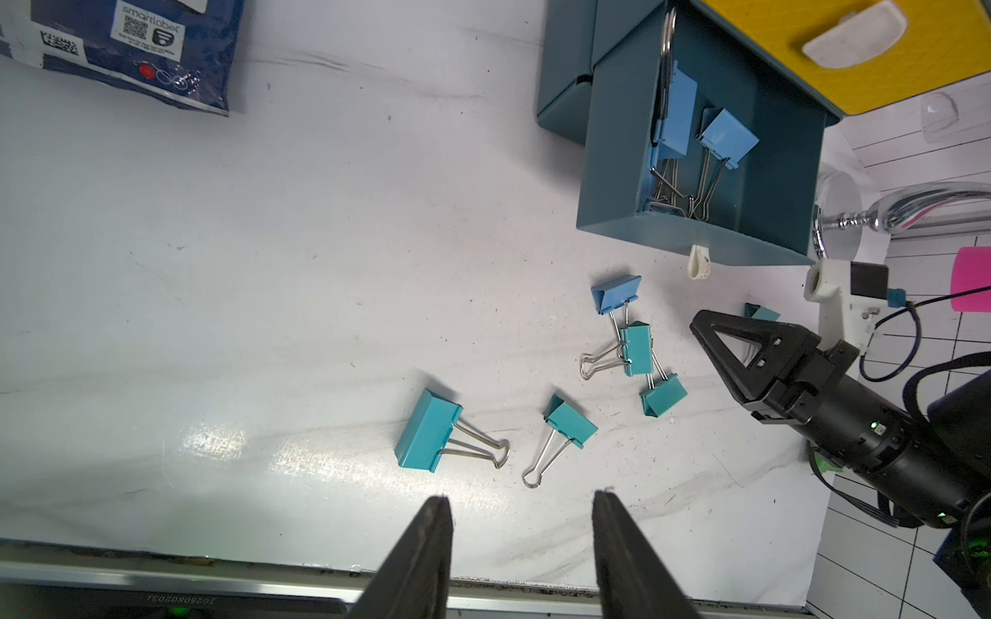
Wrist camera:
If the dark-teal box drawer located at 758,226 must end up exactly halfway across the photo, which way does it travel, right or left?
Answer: Left
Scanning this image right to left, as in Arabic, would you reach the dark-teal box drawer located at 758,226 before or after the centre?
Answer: Before
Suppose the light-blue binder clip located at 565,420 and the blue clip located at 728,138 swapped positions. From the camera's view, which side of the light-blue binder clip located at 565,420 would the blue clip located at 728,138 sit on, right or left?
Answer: Left
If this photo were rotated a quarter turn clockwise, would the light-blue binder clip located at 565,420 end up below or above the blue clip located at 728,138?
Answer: Above
